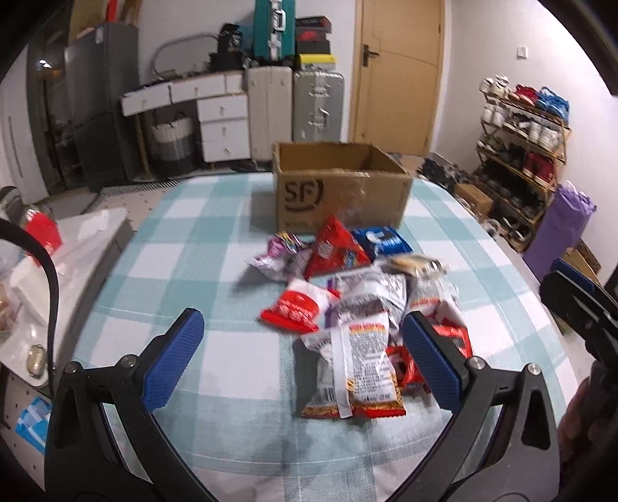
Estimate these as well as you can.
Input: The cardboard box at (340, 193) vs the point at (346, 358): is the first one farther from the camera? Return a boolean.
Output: True
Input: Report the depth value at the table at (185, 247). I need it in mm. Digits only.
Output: 372
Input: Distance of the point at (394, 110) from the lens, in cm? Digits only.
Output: 218.7
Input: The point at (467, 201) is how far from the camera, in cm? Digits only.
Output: 148.7
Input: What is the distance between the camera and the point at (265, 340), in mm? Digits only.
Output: 257
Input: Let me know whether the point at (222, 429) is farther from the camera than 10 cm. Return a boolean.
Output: True
